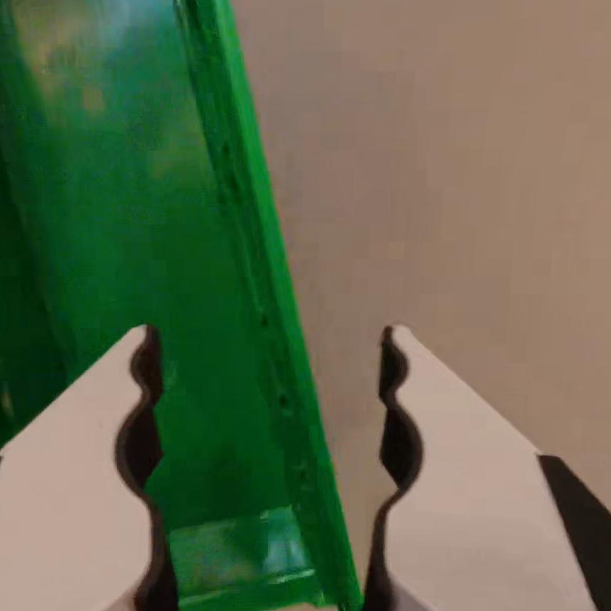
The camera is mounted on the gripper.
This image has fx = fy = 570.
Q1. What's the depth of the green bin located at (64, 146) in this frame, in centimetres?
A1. 22.3 cm.

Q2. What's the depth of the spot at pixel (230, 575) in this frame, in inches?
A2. 8.2 in.

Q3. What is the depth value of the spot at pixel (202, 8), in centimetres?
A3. 15.0 cm.

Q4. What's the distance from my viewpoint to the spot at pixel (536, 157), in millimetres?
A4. 245 mm.

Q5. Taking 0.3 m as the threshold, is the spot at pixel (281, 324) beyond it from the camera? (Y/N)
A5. N.

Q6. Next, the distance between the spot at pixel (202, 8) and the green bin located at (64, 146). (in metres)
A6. 0.100 m.

